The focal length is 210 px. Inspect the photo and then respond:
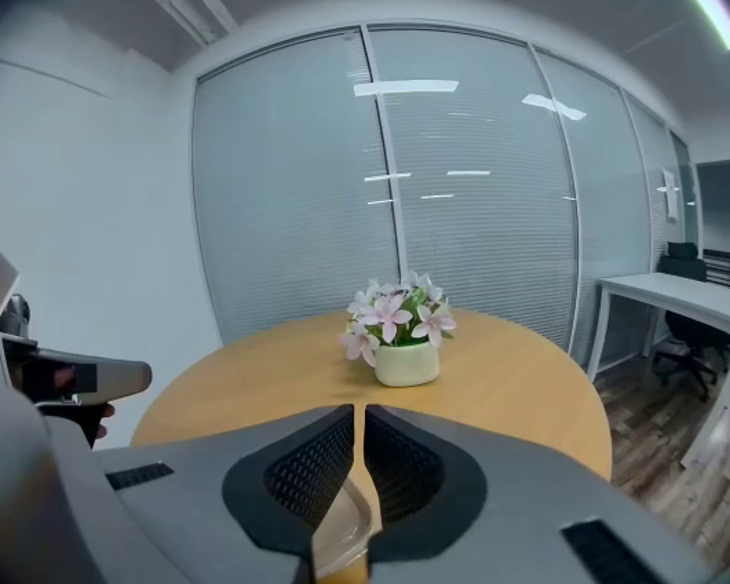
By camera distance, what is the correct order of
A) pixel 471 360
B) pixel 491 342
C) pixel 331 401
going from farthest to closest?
pixel 491 342 → pixel 471 360 → pixel 331 401

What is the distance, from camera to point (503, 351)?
1.332 ft

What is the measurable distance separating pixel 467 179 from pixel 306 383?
106.0cm

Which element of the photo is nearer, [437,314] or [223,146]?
[437,314]

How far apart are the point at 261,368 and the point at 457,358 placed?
0.467 meters

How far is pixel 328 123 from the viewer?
84.0 centimetres

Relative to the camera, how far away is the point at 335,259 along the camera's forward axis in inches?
38.21

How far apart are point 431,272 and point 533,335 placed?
57.1cm

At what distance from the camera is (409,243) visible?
3.099 ft

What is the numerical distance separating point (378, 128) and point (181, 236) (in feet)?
3.772

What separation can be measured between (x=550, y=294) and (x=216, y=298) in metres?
1.885

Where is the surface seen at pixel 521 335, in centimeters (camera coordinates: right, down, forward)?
(40.9, 10.9, 46.2)

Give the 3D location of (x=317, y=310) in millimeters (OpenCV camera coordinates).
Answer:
(-238, 92, 1020)

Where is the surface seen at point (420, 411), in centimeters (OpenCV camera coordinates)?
(8.5, 18.1, 28.2)

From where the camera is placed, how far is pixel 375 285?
40.6 cm

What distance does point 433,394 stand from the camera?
12.47 inches

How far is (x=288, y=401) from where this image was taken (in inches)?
13.30

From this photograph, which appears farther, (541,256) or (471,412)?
(541,256)

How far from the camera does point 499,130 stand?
0.806 metres

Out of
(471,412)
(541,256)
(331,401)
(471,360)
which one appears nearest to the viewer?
(471,412)

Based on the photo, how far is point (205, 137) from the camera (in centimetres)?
84.0

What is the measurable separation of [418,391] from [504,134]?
4.133 feet

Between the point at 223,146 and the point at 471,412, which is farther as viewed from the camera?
the point at 223,146
